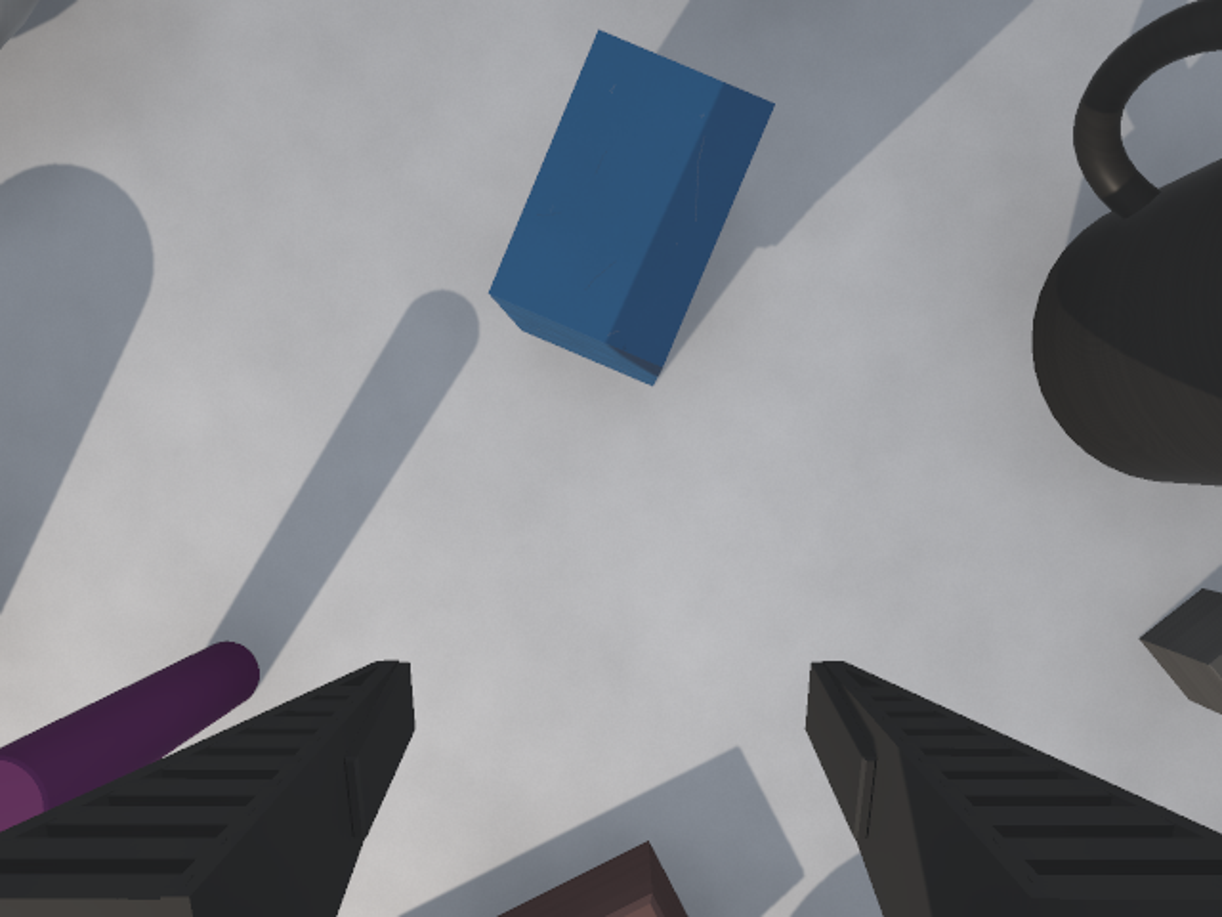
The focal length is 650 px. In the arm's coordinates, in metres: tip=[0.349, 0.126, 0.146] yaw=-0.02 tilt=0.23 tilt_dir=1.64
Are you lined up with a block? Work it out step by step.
Block: at (629, 207)
Going straight down, the gripper lands at: (615, 597)
Error right in the picture ≈ 0.004 m
Error up in the picture ≈ 0.102 m
Picture right, in the arm's axes = (cos(yaw), sin(yaw)) = (cos(-0.02), sin(-0.02)) = (1.000, -0.020)
Picture up, in the arm's axes = (-sin(yaw), cos(yaw)) = (0.020, 1.000)
Move = error right × picture right + error up × picture up = 0.004 × (1.000, -0.020) + 0.102 × (0.020, 1.000) = (0.006, 0.102) m
New position = tip + move = (0.349, 0.126) + (0.006, 0.102) = (0.355, 0.228) m
Distance to move = √(0.006² + 0.102²) = 0.102 m
Lined up (within 0.02 m)? 0.102 ≥ 0.02, so no
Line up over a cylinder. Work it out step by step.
Cylinder: at (123, 730)
Going straight down, the gripper lands at: (615, 597)
Error right in the picture ≈ -0.114 m
Error up in the picture ≈ -0.018 m
Picture right, in the arm's axes = (cos(yaw), sin(yaw)) = (cos(-0.02), sin(-0.02)) = (1.000, -0.020)
Picture up, in the arm's axes = (-sin(yaw), cos(yaw)) = (0.020, 1.000)
Move = error right × picture right + error up × picture up = -0.114 × (1.000, -0.020) + (-0.018) × (0.020, 1.000) = (-0.114, -0.016) m
New position = tip + move = (0.349, 0.126) + (-0.114, -0.016) = (0.235, 0.110) m
Distance to move = √((-0.114)² + (-0.016)²) = 0.115 m
Lined up to begin with (within 0.02 m)? 0.115 ≥ 0.02, so no
